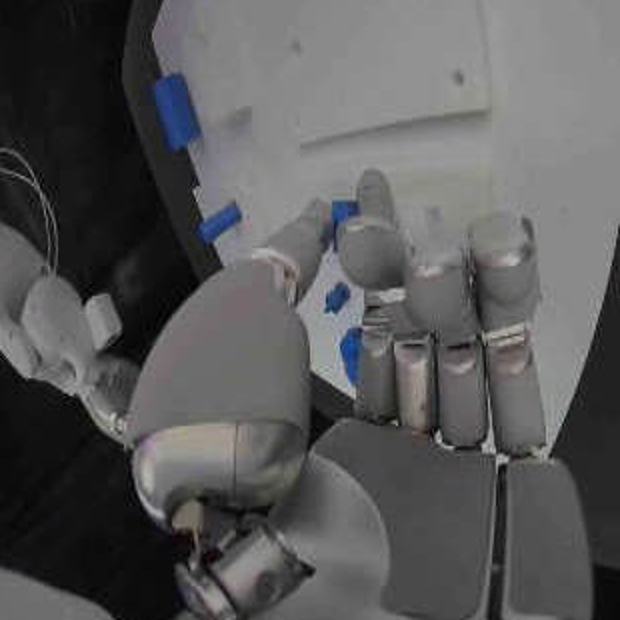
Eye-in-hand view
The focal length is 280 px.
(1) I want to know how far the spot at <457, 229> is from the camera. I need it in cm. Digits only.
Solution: 10.2
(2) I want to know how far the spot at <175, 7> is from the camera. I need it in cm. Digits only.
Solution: 17.8
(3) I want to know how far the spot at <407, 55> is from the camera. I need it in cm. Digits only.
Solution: 7.8
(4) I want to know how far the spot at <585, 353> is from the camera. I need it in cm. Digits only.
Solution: 8.5
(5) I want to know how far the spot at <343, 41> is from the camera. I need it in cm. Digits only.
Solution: 9.3
